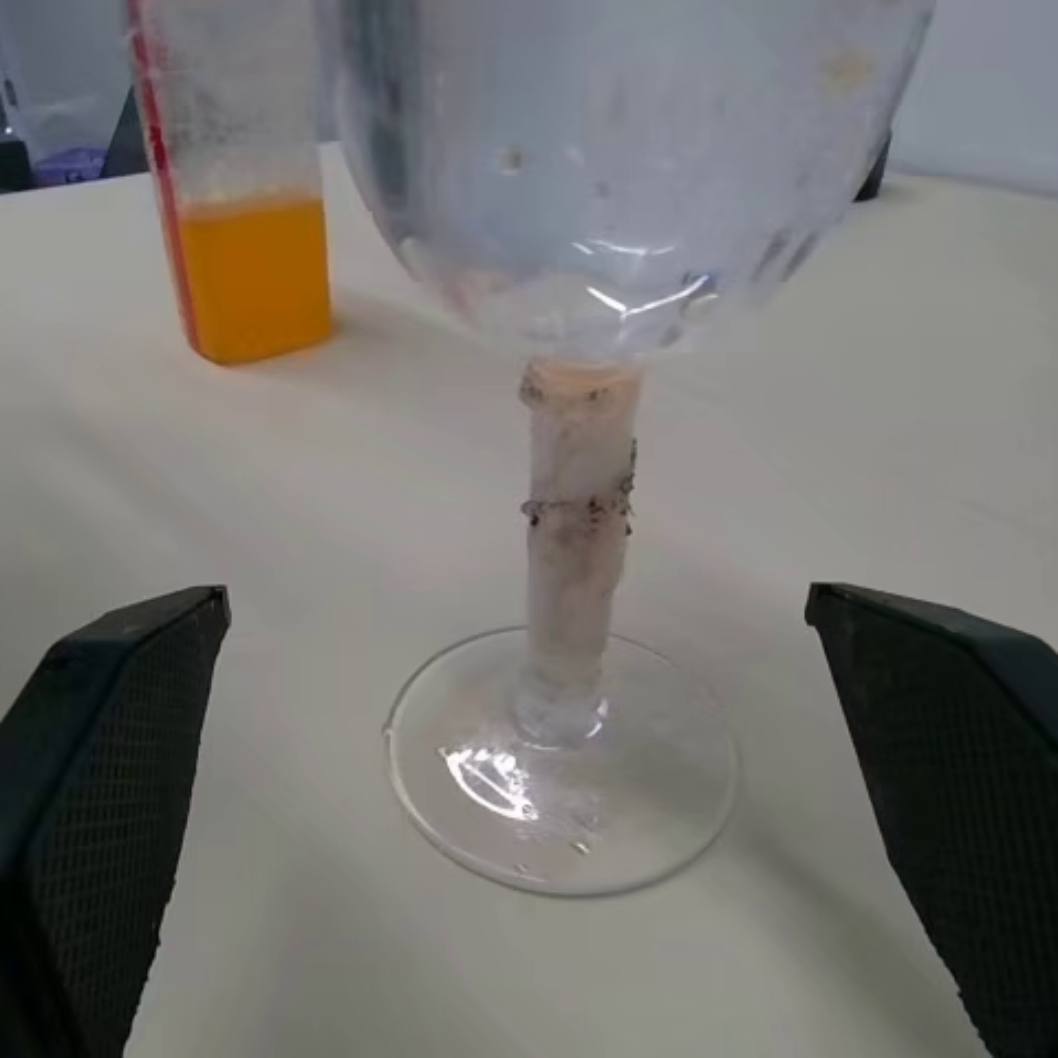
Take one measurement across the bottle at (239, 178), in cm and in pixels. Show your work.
Real span ≈ 6.2 cm
Edge pixels: (159, 184), (319, 173)
Span in the image = sqrt((319 - 159)^2 + (184 - 173)^2) = 160 px
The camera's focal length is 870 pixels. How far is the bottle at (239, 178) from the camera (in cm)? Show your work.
Distance from the camera = focal length * real span / span in the image = 870 * 6.2 / 160 = 33.7 cm
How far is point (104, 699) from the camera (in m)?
0.068
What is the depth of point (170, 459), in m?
0.294
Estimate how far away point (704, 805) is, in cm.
16.4
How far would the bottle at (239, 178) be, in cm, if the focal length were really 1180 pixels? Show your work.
Distance from the camera = focal length * real span / span in the image = 1180 * 6.2 / 160 = 45.7 cm
